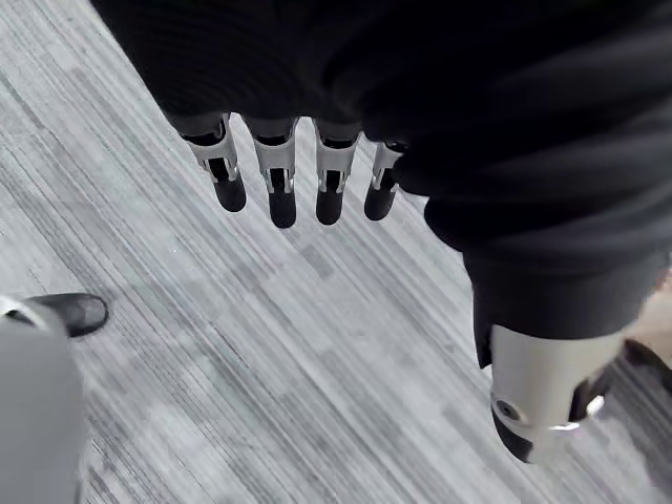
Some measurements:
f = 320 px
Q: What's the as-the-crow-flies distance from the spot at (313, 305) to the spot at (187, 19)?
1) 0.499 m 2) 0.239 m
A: 1
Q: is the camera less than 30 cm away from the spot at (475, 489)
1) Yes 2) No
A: 2
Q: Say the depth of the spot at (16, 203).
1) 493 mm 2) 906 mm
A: 1
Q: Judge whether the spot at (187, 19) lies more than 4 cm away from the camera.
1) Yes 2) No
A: 1
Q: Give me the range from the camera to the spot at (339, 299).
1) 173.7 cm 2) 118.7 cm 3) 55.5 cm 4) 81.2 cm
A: 3
